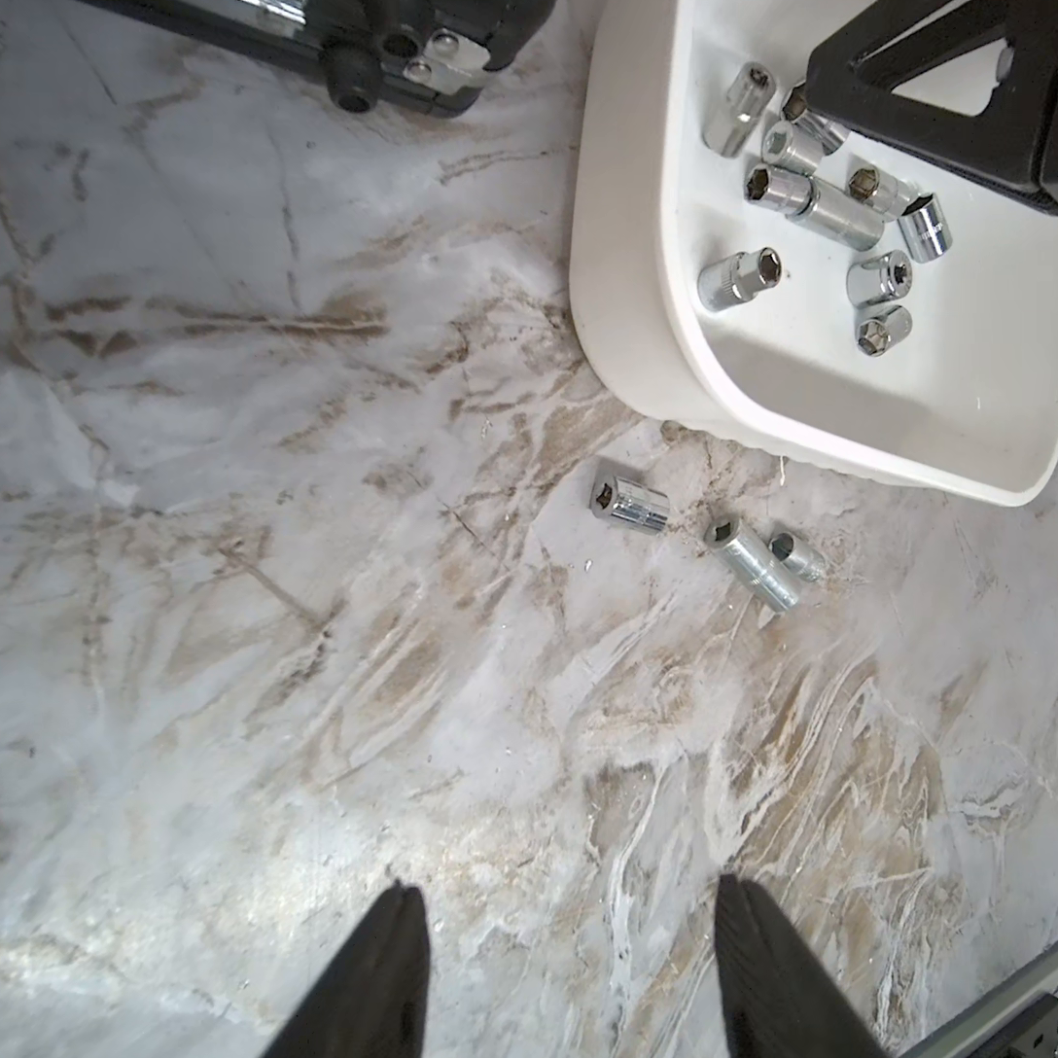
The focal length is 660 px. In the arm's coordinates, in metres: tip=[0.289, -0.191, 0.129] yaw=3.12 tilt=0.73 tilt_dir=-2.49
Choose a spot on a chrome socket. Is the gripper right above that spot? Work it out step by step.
Chrome socket: pixel (732, 540)
Where the gripper would land: (348, 720)
Gap right in the image ≈ 0.141 m
Gap up in the image ≈ 0.046 m
Image right, in the arm's axes = (cos(yaw), sin(yaw)) = (cos(3.12), sin(3.12)) = (-1.000, 0.022)
Image up, in the arm's axes = (-sin(yaw), cos(yaw)) = (-0.022, -1.000)
Move = gap right * image right + gap up * image up = 0.141 * (-1.000, 0.022) + 0.046 * (-0.022, -1.000) = (-0.142, -0.043) m
Target = tip + move = (0.289, -0.191) + (-0.142, -0.043) = (0.147, -0.234) m
Length of the move = sqrt((-0.142)^2 + (-0.043)^2) = 0.148 m
Lined up (within 0.02 m)? 0.148 >= 0.02, so no
